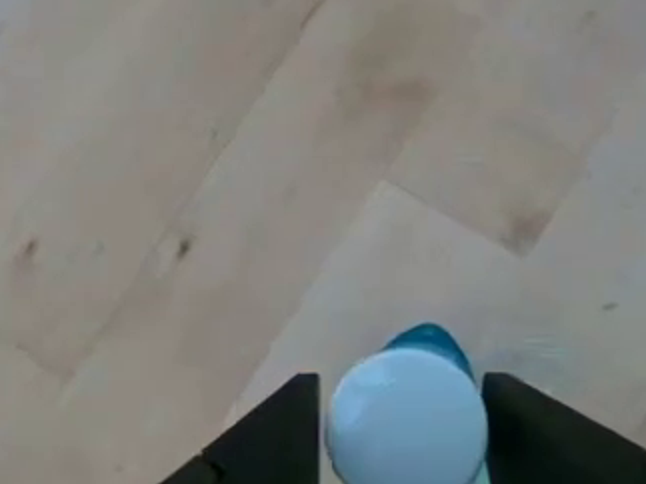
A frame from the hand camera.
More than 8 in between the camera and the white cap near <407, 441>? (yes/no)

no

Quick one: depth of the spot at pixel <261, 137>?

7.8 in

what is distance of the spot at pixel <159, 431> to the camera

7.2 in

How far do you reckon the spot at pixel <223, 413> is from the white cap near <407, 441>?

4.1 in

